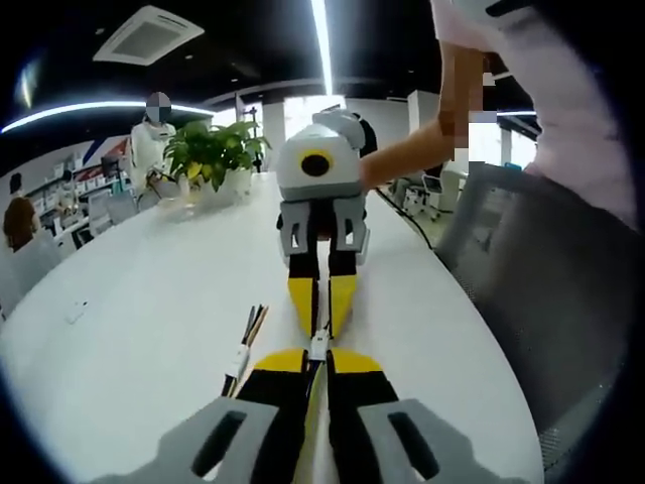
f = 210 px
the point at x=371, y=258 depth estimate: 31.3 centimetres
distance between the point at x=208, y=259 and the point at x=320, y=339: 27.5 centimetres
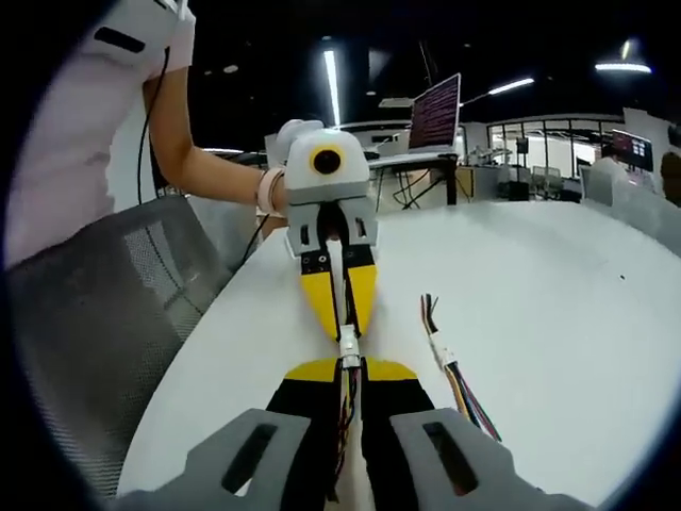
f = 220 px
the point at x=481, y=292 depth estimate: 21.2 centimetres
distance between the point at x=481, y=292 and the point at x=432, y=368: 11.9 centimetres
